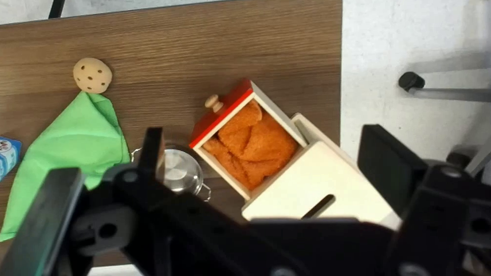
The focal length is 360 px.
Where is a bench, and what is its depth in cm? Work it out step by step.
Location: (203, 40)
Edge pixels: (128, 11), (137, 147)
Span in the image = sqrt((137 - 128)**2 + (147 - 11)**2) = 136 px
Real span ~ 21.0 cm
Distance from the camera = focal length * real span / span in the image = 360 * 21.0 / 136 = 55.6 cm
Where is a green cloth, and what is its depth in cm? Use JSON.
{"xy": [69, 154], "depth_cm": 57.0}
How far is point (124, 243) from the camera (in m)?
0.113
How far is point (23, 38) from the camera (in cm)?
52.2
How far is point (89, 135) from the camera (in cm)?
56.1
